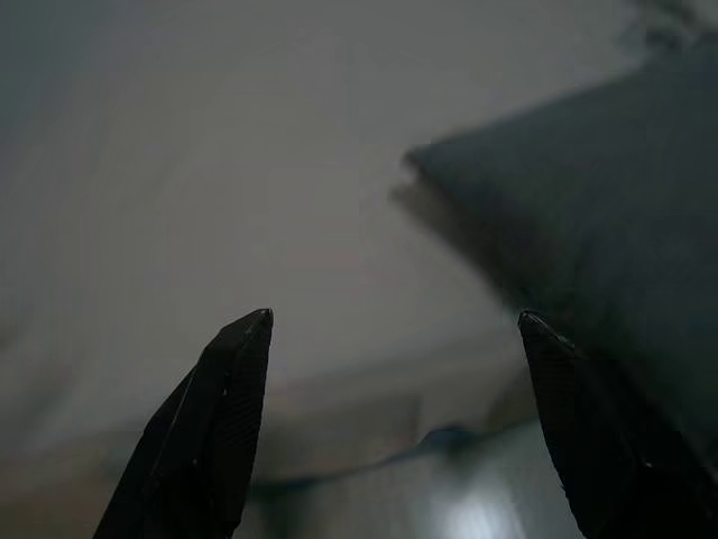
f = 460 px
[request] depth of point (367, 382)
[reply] Close to 15.0 in.
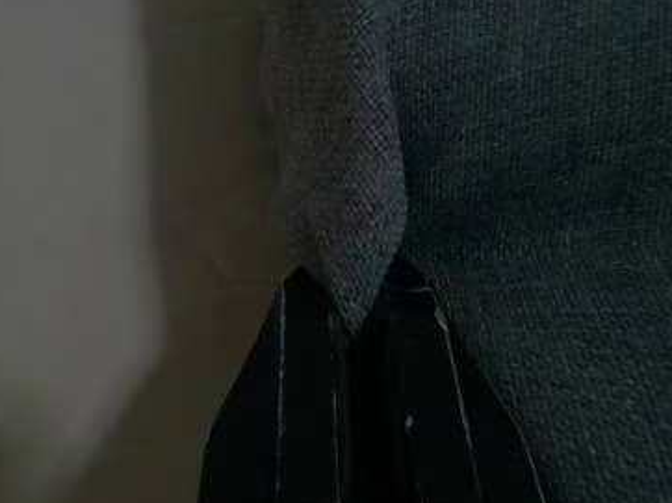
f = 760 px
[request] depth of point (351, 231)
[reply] Close to 3.4 in.
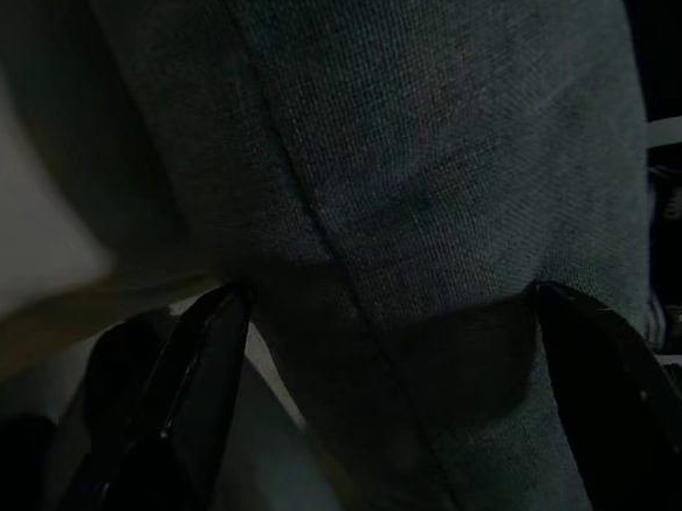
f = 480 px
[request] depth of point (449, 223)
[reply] Close to 3.6 in.
